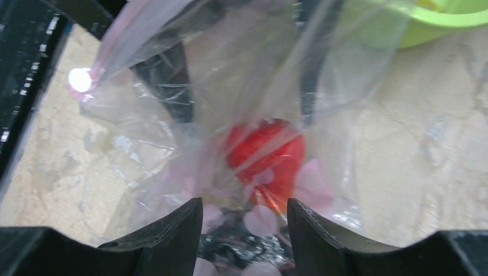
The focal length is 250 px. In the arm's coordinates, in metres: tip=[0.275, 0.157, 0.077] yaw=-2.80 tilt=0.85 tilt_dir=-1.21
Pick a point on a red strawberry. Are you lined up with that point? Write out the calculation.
Red strawberry: pixel (273, 163)
Spot straight below the gripper: (246, 194)
Offset right in the image ~ 0.021 m
Offset up in the image ~ 0.023 m
Image right, in the arm's axes = (cos(yaw), sin(yaw)) = (cos(-2.80), sin(-2.80)) = (-0.942, -0.335)
Image up, in the arm's axes = (-sin(yaw), cos(yaw)) = (0.335, -0.942)
Move = offset right * image right + offset up * image up = 0.021 * (-0.942, -0.335) + 0.023 * (0.335, -0.942) = (-0.012, -0.029) m
Goal = tip + move = (0.275, 0.157) + (-0.012, -0.029) = (0.263, 0.128) m
Distance to move = sqrt((-0.012)**2 + (-0.029)**2) = 0.031 m
Lined up (within 0.02 m)? 0.031 >= 0.02, so no
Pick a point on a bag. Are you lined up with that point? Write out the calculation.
Bag: pixel (228, 84)
Spot straight below the gripper: (246, 194)
Offset right in the image ~ -0.017 m
Offset up in the image ~ 0.096 m
Image right, in the arm's axes = (cos(yaw), sin(yaw)) = (cos(-2.80), sin(-2.80)) = (-0.942, -0.335)
Image up, in the arm's axes = (-sin(yaw), cos(yaw)) = (0.335, -0.942)
Move = offset right * image right + offset up * image up = -0.017 * (-0.942, -0.335) + 0.096 * (0.335, -0.942) = (0.048, -0.085) m
Goal = tip + move = (0.275, 0.157) + (0.048, -0.085) = (0.323, 0.072) m
Distance to move = sqrt(0.048**2 + (-0.085)**2) = 0.098 m
Lined up (within 0.02 m)? 0.098 >= 0.02, so no
